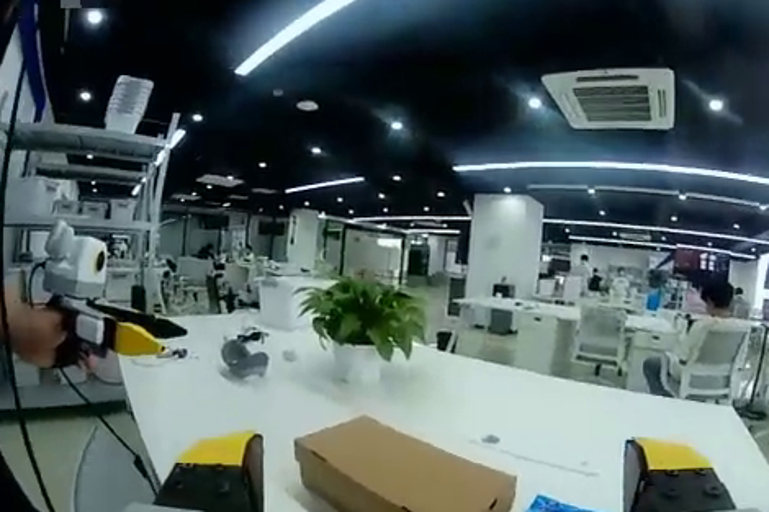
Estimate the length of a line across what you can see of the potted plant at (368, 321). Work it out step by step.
Actual size ≈ 25.8 cm
Endpoints: (345, 278), (389, 359)
Size in the image = √((389 - 345)² + (359 - 278)²) = 92 px
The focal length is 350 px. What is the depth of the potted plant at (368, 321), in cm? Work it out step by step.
Depth = focal length · actual size / size in the image = 350 · 25.8 / 92 = 98.2 cm
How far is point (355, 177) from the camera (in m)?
5.467
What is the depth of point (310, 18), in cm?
151.7
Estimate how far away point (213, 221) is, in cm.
581.6
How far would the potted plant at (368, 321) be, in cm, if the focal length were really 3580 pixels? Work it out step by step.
Depth = focal length · actual size / size in the image = 3580 · 25.8 / 92 = 1004.0 cm
